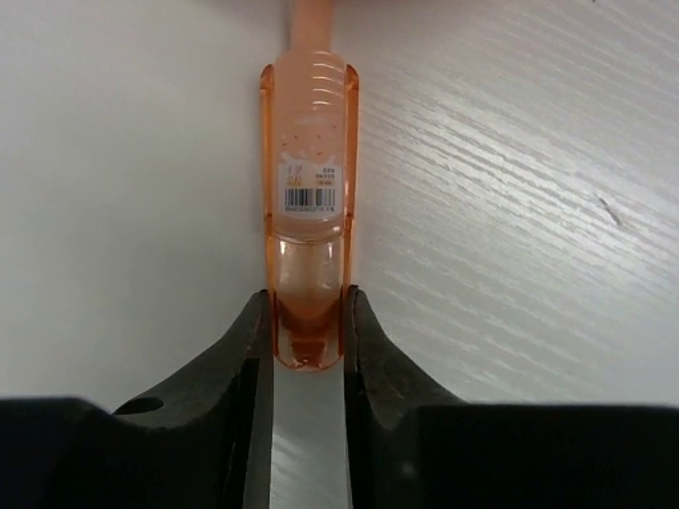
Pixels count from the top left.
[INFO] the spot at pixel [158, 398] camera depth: 7.7 cm
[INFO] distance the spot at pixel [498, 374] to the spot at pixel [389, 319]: 3.4 cm
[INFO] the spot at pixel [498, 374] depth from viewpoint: 14.9 cm
